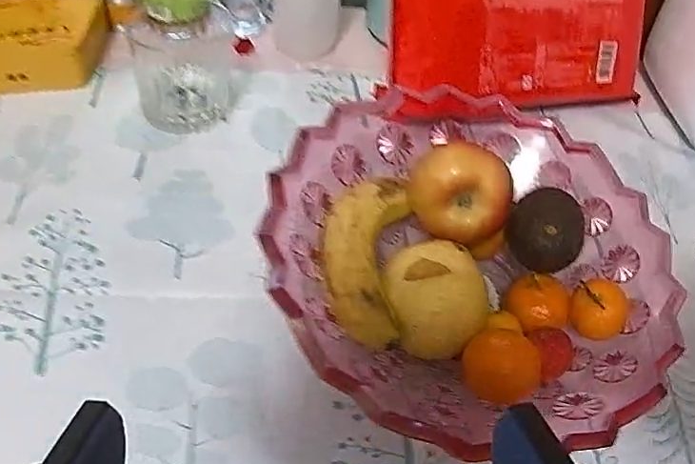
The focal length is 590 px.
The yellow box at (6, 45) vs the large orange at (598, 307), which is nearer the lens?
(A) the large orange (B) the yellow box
(A)
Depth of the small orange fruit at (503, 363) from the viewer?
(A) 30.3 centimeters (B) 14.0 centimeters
(A)
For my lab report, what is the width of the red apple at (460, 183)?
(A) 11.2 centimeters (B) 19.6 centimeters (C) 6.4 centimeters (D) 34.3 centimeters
(C)
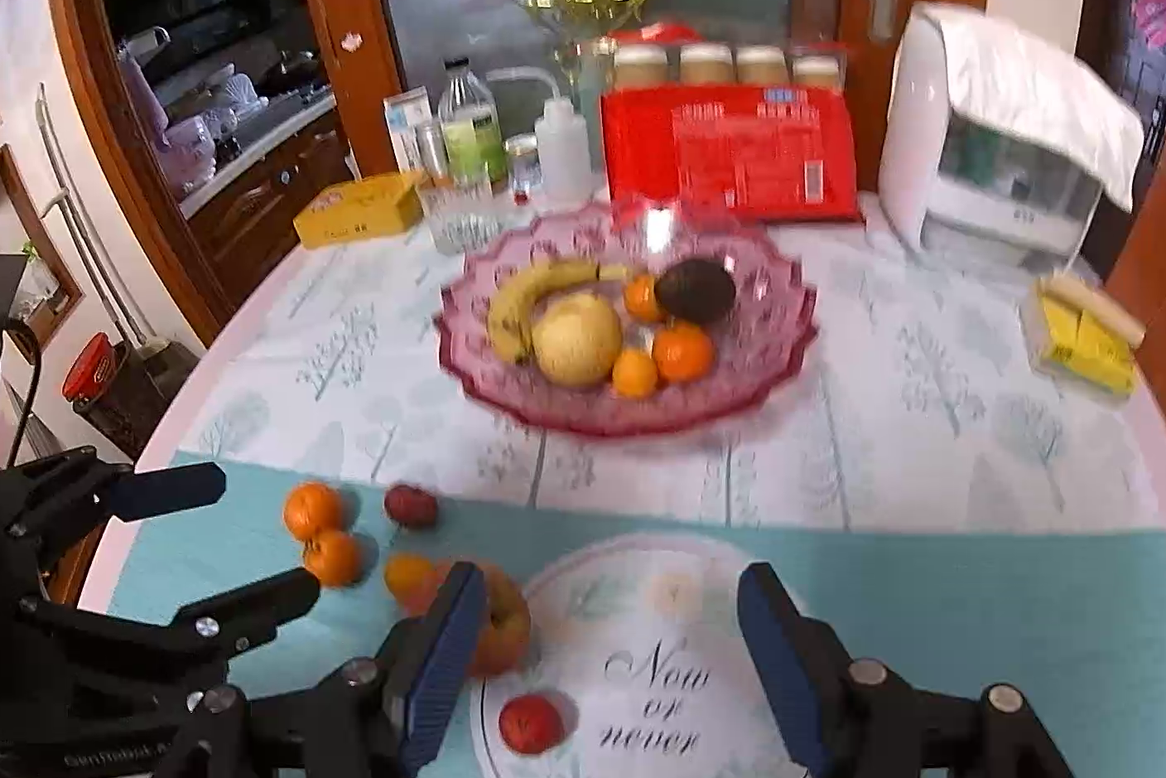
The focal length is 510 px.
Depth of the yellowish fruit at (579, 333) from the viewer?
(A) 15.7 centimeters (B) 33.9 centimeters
(B)
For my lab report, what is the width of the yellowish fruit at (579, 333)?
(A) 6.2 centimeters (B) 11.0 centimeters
(A)
